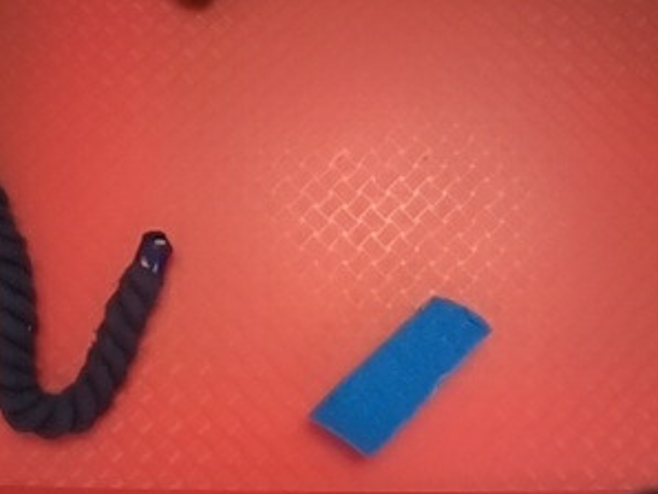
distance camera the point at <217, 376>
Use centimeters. 28.5
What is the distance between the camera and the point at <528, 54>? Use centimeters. 30.8
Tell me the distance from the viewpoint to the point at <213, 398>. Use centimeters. 28.4
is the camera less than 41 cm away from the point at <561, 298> Yep
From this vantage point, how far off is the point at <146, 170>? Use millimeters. 301
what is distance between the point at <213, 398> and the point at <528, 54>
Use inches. 7.6
